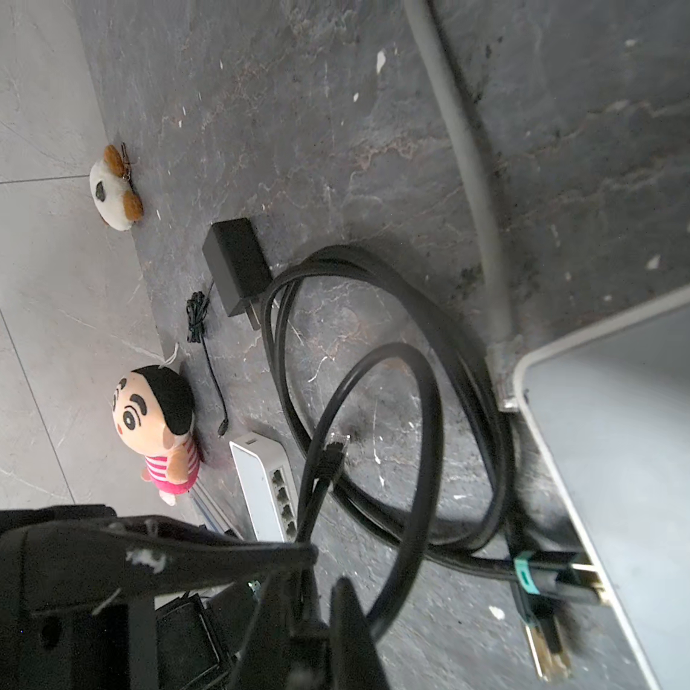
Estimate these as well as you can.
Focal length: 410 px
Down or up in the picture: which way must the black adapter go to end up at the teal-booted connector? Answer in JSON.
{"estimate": "down"}
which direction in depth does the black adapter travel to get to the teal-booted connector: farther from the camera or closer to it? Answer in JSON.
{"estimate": "closer"}
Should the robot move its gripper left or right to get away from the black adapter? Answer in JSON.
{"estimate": "right"}
